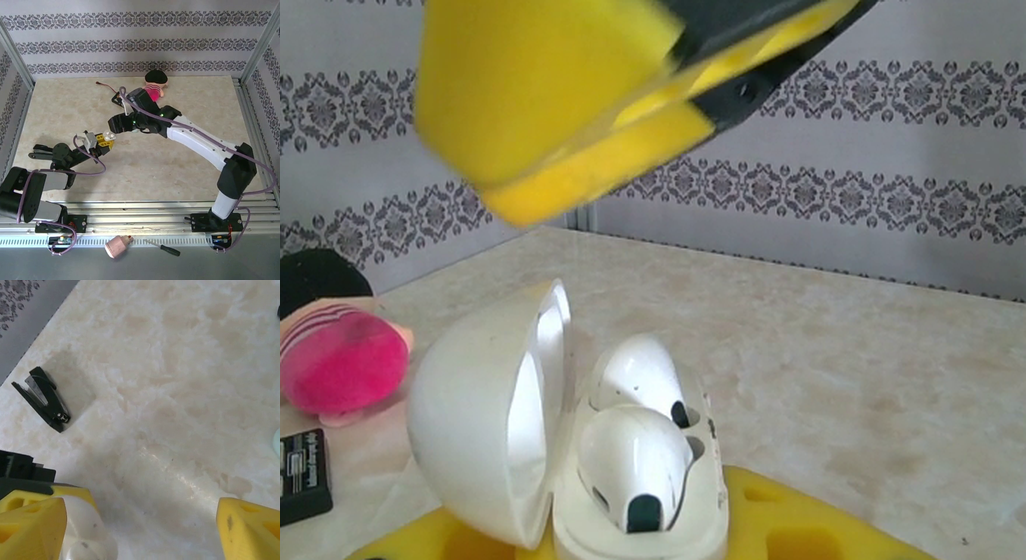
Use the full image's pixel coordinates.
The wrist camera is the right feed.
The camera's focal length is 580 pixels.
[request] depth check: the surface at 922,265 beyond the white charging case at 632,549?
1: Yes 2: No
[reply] 1
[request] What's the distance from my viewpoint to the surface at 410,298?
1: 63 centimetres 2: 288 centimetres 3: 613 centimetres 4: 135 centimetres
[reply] 1
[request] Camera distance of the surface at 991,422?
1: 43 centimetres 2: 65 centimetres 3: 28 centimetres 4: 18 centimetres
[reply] 1
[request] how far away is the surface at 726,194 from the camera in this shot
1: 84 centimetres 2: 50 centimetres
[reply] 1
